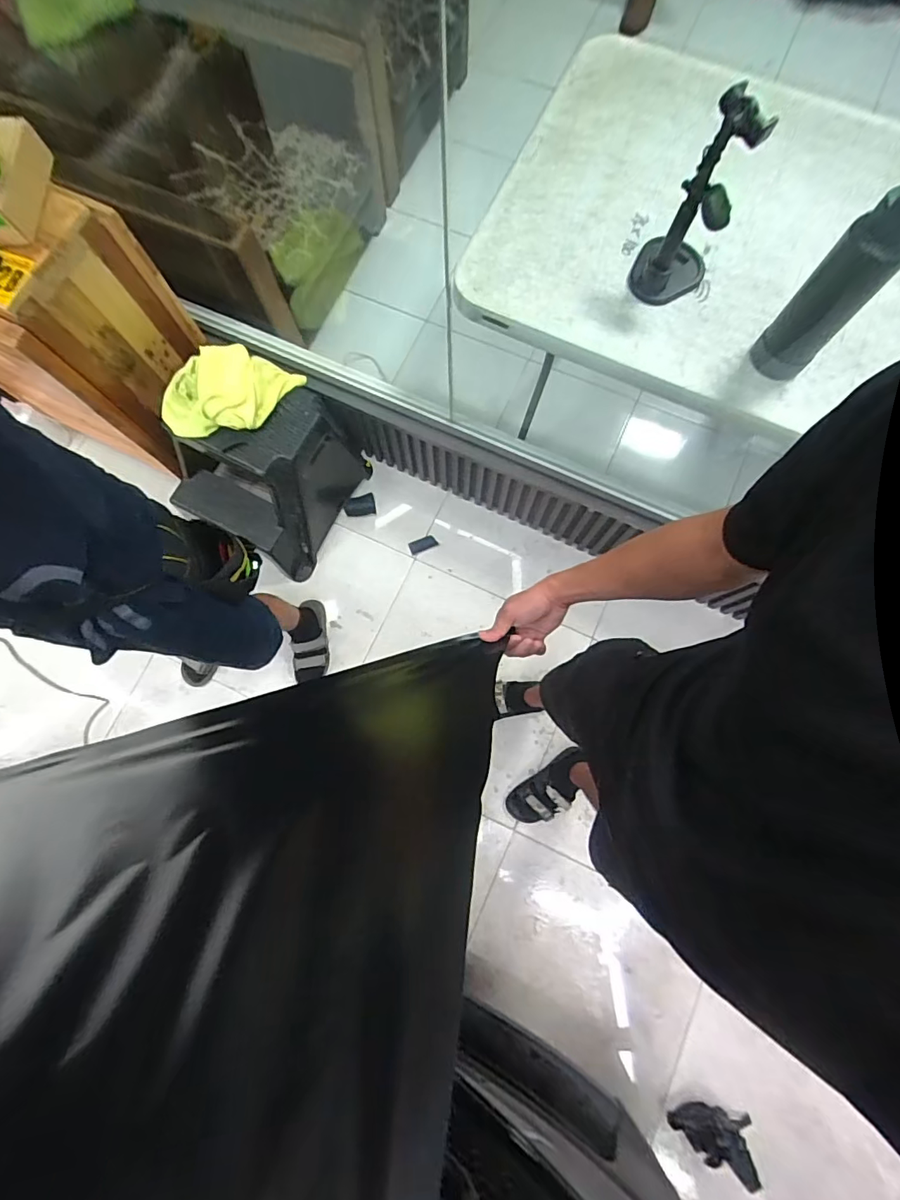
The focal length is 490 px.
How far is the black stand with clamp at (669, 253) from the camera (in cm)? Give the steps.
Edges: (755, 99), (646, 305)
Physical span ≈ 37.3 cm
Span in pixels = √((755 − 646)² + (305 − 99)²) = 233 px
Depth = focal length × physical span ÷ span in pixels = 490 × 37.3 ÷ 233 = 78.4 cm
